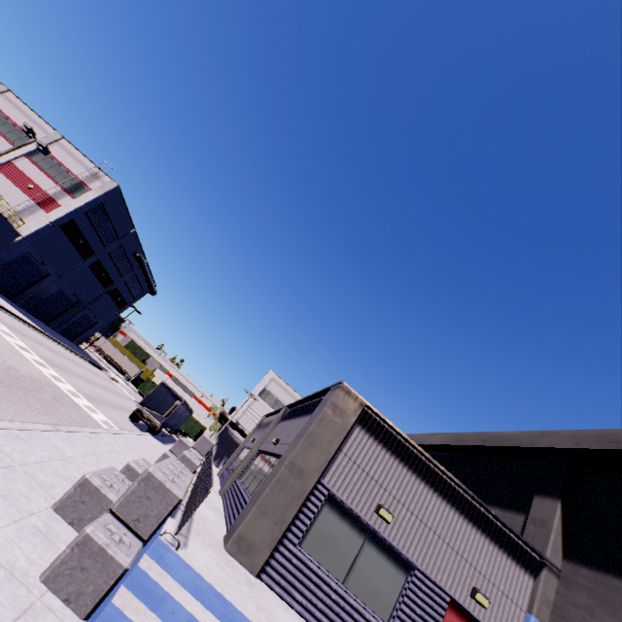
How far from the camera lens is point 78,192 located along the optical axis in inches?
1252

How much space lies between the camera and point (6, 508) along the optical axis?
5.46 m

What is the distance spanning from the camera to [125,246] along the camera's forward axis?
41.2m

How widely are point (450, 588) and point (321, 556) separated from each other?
12.3 feet

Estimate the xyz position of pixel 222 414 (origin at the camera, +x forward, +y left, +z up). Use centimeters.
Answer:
(4212, 1205, -1402)

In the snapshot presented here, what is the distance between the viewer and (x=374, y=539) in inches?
333

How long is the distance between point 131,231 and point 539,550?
46163 mm

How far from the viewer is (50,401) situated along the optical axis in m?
13.9

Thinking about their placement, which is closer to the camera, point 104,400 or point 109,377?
point 104,400

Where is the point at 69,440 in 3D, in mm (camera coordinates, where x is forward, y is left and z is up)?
(10672, 8287, -4452)

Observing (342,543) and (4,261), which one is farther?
(4,261)

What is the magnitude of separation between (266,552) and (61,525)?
14.3 feet

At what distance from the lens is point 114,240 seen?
38781 millimetres

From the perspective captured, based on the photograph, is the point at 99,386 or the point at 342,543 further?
the point at 99,386

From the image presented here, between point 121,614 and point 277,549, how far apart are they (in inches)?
181

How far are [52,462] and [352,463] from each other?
8.14 m

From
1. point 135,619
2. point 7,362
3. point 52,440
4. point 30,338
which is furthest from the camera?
point 30,338

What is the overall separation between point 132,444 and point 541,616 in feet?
62.4

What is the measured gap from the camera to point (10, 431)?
8.02m

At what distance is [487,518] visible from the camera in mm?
9430

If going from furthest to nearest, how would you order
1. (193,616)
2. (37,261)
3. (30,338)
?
(37,261) → (30,338) → (193,616)

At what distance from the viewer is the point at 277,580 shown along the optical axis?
293 inches

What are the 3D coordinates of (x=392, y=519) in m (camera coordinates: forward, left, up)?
(8.49, -2.22, -5.69)
